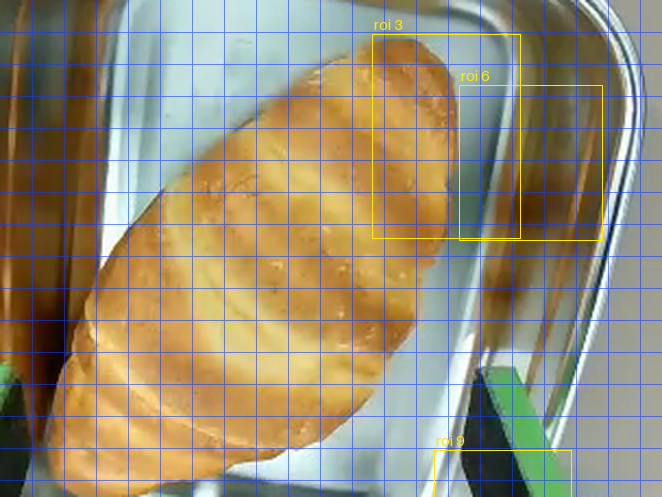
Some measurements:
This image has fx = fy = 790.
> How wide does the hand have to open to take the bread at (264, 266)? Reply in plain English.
The width of the bread at (264, 266) is 2.5 inches.
